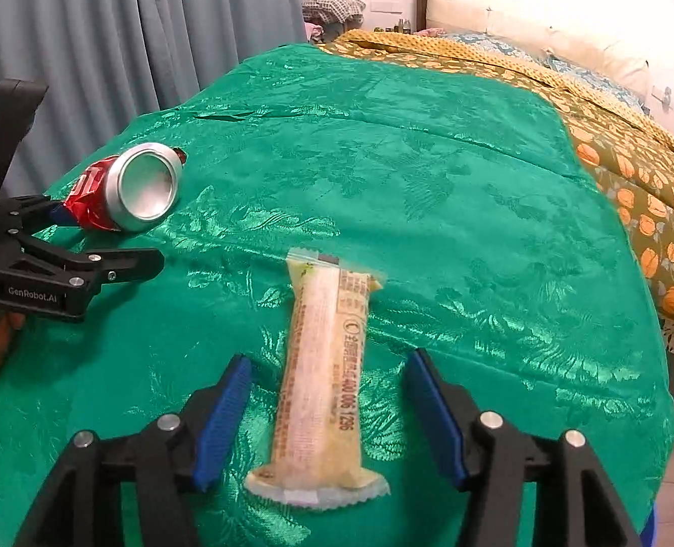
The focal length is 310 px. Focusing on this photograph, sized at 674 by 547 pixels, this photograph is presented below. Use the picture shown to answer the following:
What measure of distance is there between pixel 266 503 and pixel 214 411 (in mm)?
40

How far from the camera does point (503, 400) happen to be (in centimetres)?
10.2

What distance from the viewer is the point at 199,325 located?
0.131 metres

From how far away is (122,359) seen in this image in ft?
0.385

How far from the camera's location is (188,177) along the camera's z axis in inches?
9.33

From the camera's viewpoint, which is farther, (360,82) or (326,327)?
(360,82)

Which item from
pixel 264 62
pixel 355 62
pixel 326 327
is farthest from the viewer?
pixel 355 62

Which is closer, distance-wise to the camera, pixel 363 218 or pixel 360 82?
pixel 363 218

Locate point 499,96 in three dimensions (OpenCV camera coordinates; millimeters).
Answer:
(276, -302, 410)

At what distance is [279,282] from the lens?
14.8 cm

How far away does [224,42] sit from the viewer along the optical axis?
1.213 meters

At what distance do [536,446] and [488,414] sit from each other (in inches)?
0.73

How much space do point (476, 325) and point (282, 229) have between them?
0.387 feet

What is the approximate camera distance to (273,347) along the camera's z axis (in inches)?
4.86

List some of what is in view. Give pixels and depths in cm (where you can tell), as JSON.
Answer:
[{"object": "orange-patterned quilt", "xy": [653, 196]}, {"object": "green cloth", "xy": [427, 181], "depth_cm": 21.9}, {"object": "can", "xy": [135, 186], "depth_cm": 16.9}, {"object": "long yellowish snack wrapper", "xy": [321, 382], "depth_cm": 9.1}]

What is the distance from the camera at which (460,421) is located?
7.1 cm

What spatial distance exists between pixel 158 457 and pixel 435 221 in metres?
0.181

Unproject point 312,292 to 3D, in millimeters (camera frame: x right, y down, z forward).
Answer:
(-9, 7, 111)
